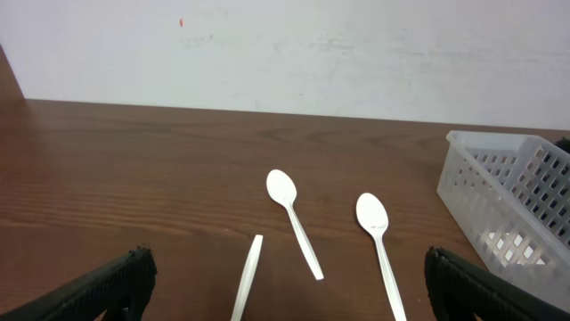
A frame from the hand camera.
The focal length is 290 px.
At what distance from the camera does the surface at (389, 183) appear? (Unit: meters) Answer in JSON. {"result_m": 0.426}
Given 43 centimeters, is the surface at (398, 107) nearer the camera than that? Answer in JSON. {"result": false}
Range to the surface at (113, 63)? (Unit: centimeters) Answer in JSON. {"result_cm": 55.8}
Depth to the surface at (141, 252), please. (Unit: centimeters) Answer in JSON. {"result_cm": 8.9}
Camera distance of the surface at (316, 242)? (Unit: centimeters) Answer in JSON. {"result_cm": 32.2}
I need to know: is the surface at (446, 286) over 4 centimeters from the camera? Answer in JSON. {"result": true}
